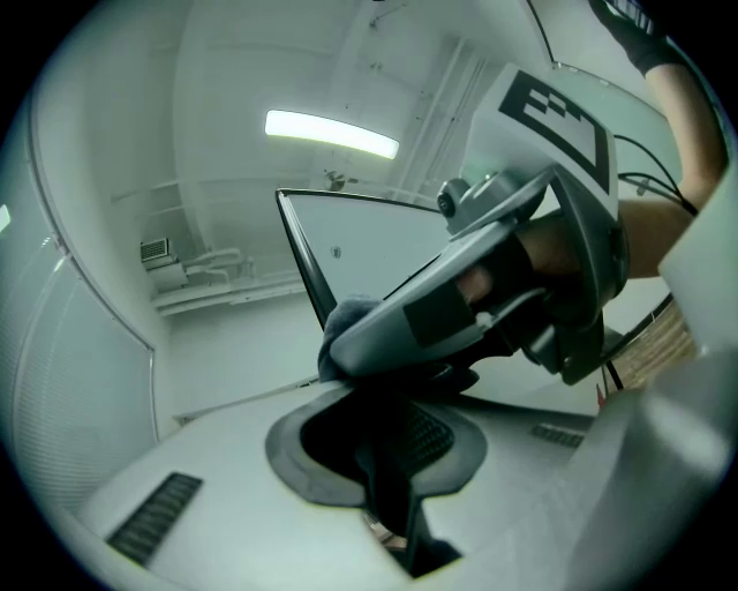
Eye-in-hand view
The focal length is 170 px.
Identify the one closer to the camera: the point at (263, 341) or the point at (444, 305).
the point at (444, 305)
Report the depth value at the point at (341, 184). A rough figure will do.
4 ft
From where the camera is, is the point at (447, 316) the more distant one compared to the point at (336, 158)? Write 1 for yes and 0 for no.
0
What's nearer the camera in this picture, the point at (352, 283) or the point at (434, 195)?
the point at (352, 283)
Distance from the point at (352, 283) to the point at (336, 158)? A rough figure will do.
8 ft
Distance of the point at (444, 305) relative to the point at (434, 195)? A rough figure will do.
9 ft
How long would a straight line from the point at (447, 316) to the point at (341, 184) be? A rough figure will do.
5 ft
